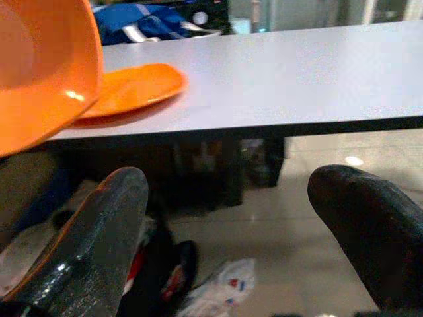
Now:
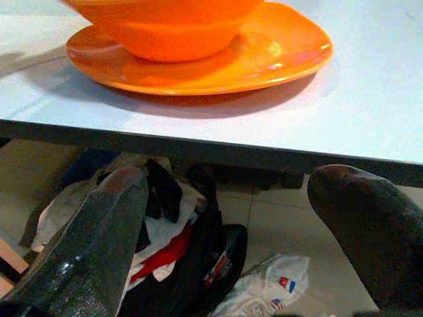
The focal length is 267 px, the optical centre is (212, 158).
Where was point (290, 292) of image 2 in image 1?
[241, 290]
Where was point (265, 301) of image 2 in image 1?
[220, 302]
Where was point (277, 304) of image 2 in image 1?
[232, 302]
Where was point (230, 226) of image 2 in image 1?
[181, 244]
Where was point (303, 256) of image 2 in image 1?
[249, 259]
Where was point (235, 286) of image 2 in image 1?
[190, 296]
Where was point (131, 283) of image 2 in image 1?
hidden
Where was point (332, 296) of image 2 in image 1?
[275, 286]
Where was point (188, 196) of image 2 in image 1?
hidden
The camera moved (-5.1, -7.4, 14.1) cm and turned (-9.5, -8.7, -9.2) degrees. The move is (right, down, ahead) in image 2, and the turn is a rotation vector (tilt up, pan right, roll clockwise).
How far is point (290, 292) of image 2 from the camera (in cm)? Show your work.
Match in image 1: (241, 290)
Lens distortion: small
Without the rotation = (241, 290) rotated by (9.5, 8.7, 9.2) degrees = (262, 247)
Disparity in y = 247 - 292 = -45 px
Pixels from centre = 247 - 158 = 89 px
Depth = (focal length × move down - pixels from centre × move ahead) / disparity = (267 × (-7.4) - 89 × 14.1) / (-45) = (-1975.8 - 1254.9) / (-45) = -3230.7 / (-45) = 71.8 cm
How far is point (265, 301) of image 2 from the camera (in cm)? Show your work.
Match in image 1: (220, 302)
Lens distortion: small
Without the rotation = (220, 302) rotated by (9.5, 8.7, 9.2) degrees = (240, 253)
Disparity in y = 253 - 301 = -48 px
Pixels from centre = 253 - 158 = 95 px
Depth = (focal length × move down - pixels from centre × move ahead) / disparity = (267 × (-7.4) - 95 × 14.1) / (-48) = (-1975.8 - 1339.5) / (-48) = -3315.3 / (-48) = 69.1 cm
